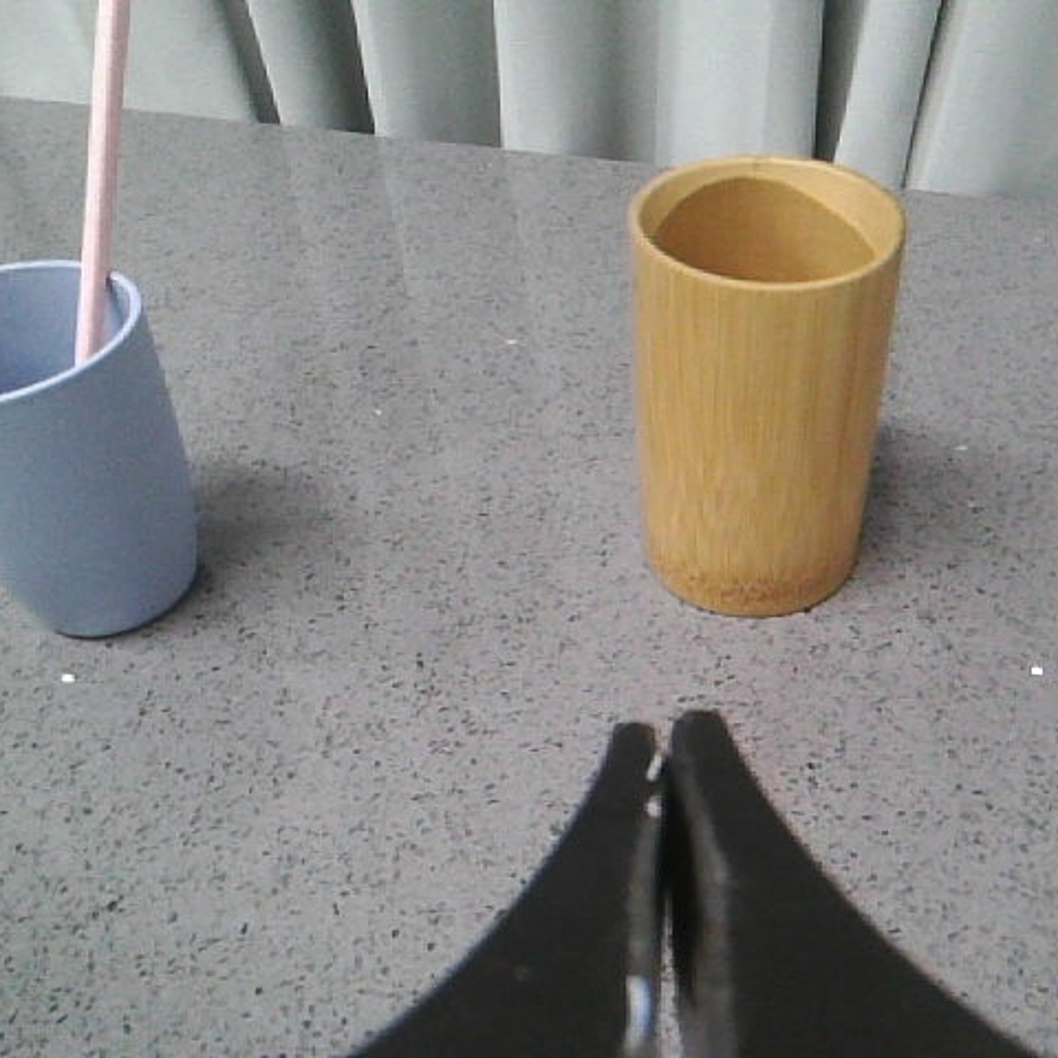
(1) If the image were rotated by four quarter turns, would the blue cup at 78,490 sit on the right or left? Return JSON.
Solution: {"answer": "left"}
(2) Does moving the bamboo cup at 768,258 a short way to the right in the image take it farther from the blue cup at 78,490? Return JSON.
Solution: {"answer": "yes"}
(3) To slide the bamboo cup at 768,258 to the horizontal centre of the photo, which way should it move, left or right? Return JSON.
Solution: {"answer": "left"}
